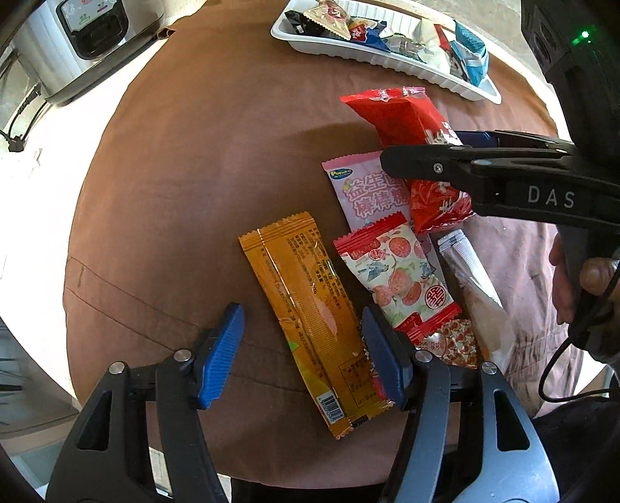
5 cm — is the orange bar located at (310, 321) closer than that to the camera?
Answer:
No.
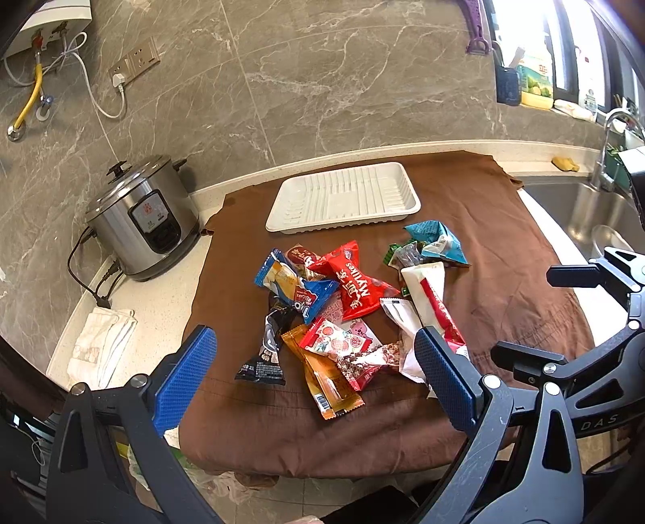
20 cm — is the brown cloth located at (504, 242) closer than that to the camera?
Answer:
No.
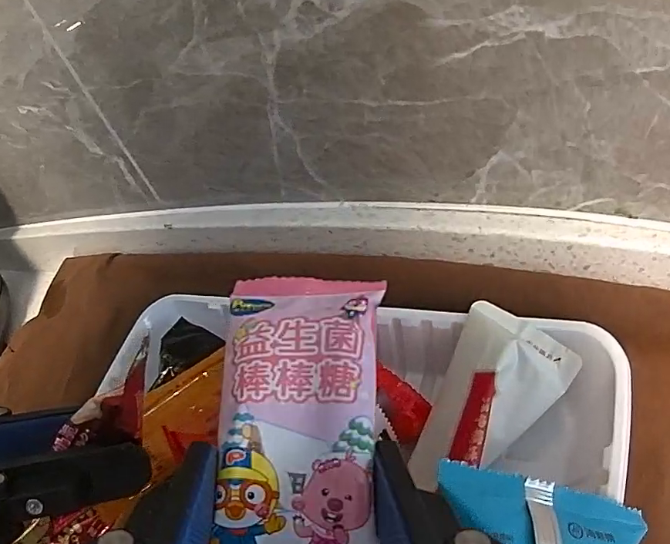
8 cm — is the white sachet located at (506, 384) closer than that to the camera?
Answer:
No.
